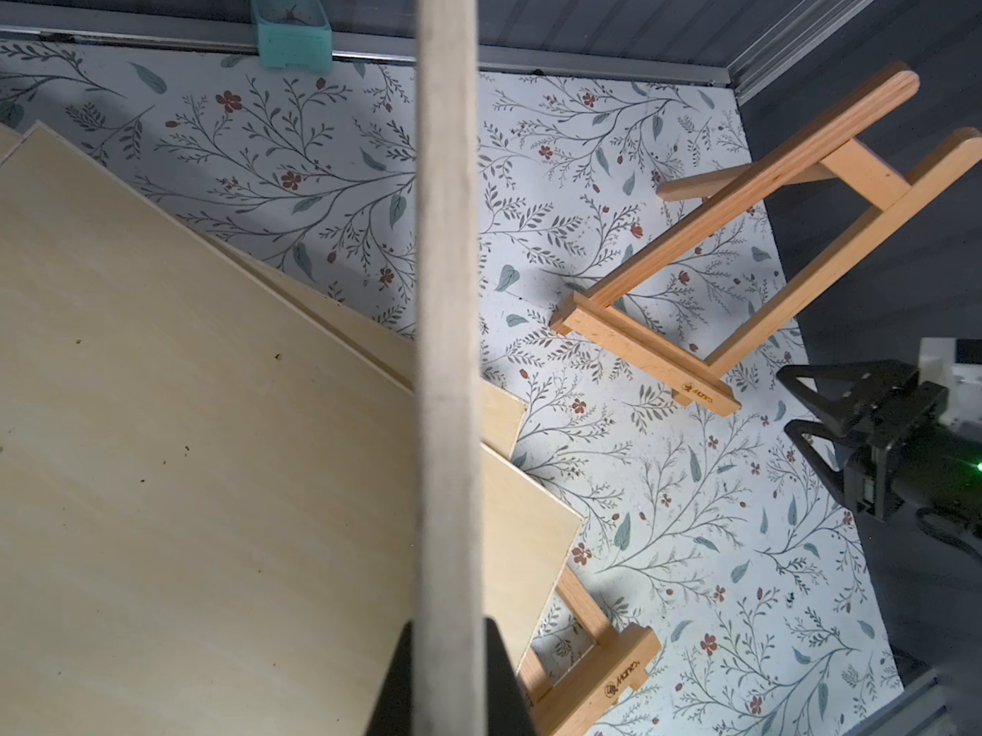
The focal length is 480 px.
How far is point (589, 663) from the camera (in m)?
0.387
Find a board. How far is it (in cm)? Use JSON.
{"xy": [25, 610], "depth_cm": 24.0}
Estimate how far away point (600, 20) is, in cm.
49.4
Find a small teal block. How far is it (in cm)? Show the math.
Position in the image: (288, 17)
Endpoints: (257, 31), (331, 31)
Apparent size = 331 − 257 = 74 px
Real size ≈ 5.8 cm
Depth = focal length × real size ÷ apparent size = 480 × 5.8 ÷ 74 = 37.6 cm
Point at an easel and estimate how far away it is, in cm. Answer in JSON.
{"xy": [824, 152], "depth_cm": 30.7}
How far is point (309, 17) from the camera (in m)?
0.396
